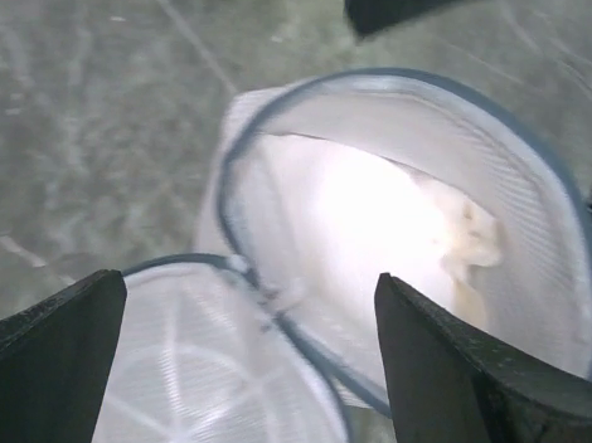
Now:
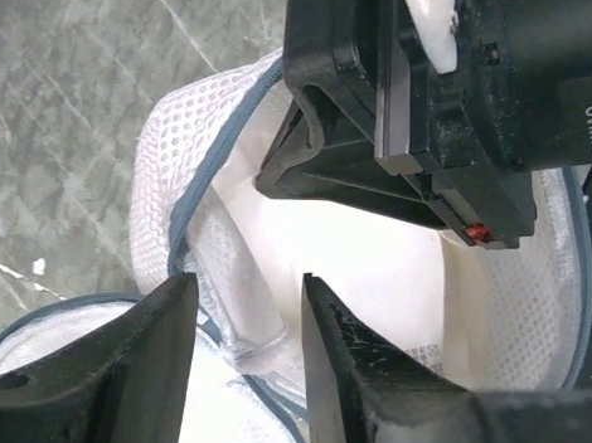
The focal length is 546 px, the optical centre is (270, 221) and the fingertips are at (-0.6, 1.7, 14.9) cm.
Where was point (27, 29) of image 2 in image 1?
[106, 88]
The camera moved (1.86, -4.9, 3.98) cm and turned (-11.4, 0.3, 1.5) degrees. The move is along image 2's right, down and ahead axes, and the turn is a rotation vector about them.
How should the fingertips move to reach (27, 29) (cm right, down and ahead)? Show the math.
Same point in image 1: (106, 88)
Lens distortion: small
With the camera's turn undone = (106, 88) rotated by (11.4, -0.3, -1.5) degrees = (86, -30)
Parallax in x = 86 − 27 = 59 px
Pixels from centre = 86 − 270 = -184 px
Depth = (focal length × move right − pixels from centre × move ahead) / parallax = (546 × 1.86 − (-184) × 3.98) / 59 = (1015.56 − (-732.32)) / 59 = 1747.88 / 59 = 29.6 cm
Right of the camera ≈ -13.4 cm
Down from the camera ≈ -10.5 cm
From the fingertips = (right, down, depth) − fingertips = (-13.4, -10.5, 29.6) − (-0.6, 1.7, 14.9) = (-12.8, -12.2, 14.7) cm
Between the fingers? no
